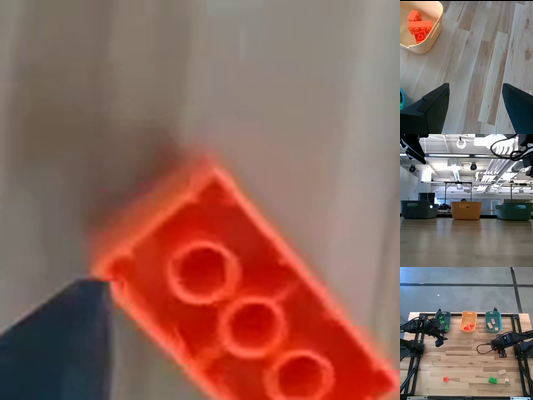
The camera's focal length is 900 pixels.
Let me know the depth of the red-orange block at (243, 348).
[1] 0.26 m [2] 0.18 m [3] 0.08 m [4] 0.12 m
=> 2
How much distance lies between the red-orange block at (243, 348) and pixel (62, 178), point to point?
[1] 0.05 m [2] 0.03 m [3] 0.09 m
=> 1
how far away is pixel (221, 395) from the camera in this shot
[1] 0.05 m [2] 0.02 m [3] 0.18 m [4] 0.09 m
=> 3
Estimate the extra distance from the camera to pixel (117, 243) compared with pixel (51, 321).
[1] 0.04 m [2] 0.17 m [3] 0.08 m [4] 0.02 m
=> 3
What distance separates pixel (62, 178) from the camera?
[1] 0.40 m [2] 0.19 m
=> 2
